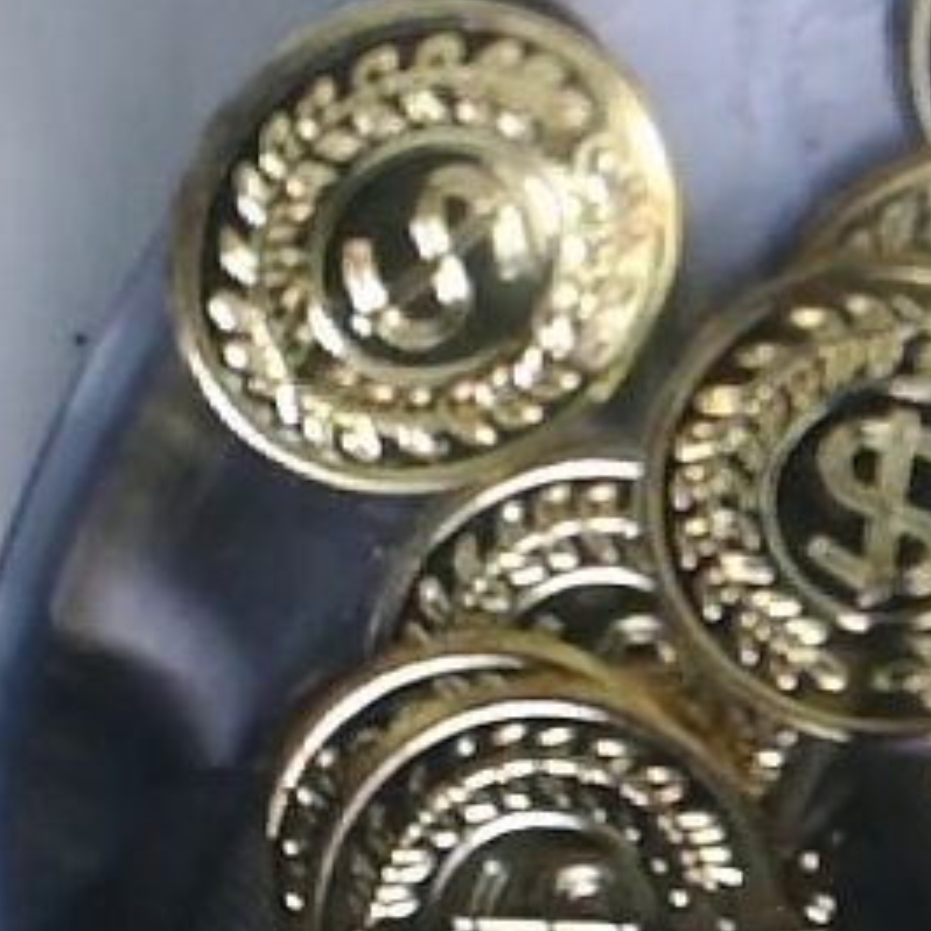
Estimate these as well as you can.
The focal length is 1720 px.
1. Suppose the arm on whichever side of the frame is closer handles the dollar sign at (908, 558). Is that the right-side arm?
yes
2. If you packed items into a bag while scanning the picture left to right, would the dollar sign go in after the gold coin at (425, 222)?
yes
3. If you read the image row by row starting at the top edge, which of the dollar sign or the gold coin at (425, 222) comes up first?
the gold coin
